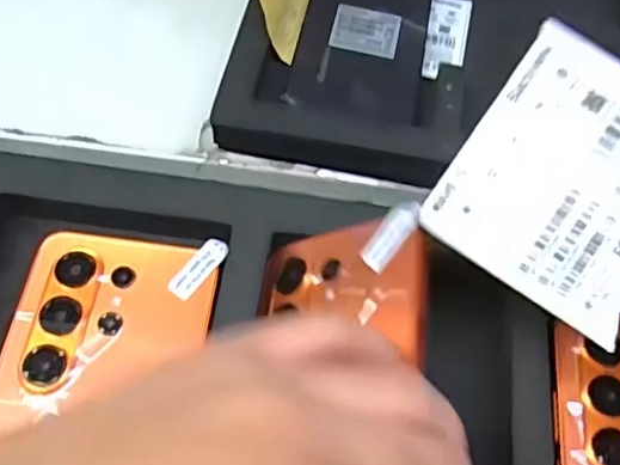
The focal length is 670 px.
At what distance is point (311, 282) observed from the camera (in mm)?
265

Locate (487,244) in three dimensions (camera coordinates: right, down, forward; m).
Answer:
(0.062, 0.004, 0.232)

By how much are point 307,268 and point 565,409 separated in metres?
0.12

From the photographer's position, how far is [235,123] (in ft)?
1.19

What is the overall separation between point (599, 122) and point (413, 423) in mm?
127

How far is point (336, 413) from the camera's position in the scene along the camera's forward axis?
0.531 feet

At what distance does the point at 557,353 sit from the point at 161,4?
32.3 centimetres

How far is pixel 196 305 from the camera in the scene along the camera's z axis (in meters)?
0.28

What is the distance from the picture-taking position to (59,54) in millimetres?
411

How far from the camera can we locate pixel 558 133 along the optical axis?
0.757 ft

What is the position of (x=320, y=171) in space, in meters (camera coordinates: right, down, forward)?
(0.006, -0.036, 0.382)

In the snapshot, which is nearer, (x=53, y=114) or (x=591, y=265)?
(x=591, y=265)

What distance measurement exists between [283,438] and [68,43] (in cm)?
34.4

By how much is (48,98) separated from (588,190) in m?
0.31

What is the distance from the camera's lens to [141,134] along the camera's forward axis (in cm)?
38.1

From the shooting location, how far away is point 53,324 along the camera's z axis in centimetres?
26.9

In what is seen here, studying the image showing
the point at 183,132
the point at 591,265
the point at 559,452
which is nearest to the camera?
the point at 591,265

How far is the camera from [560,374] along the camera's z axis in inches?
10.84

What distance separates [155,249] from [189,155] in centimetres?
9.9

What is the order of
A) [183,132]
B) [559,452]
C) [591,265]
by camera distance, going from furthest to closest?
[183,132]
[559,452]
[591,265]

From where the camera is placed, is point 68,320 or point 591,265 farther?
point 68,320

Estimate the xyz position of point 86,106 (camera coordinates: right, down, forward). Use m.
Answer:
(-0.134, -0.076, 0.395)

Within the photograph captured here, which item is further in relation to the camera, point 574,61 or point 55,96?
point 55,96
